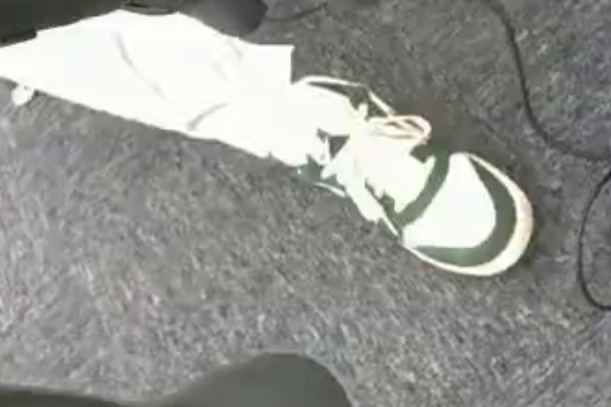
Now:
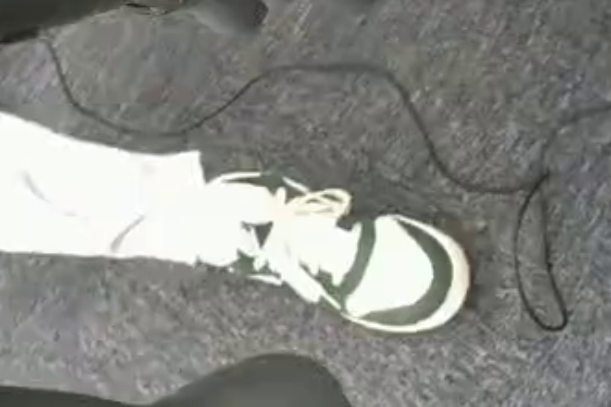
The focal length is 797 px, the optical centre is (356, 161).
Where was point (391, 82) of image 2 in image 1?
[499, 16]
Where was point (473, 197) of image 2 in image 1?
[554, 154]
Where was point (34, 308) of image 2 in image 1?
[110, 159]
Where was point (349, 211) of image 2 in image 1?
[426, 141]
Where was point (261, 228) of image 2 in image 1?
[336, 140]
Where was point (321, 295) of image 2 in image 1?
[381, 217]
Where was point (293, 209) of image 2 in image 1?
[371, 129]
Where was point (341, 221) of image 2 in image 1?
[417, 149]
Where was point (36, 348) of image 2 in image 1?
[104, 197]
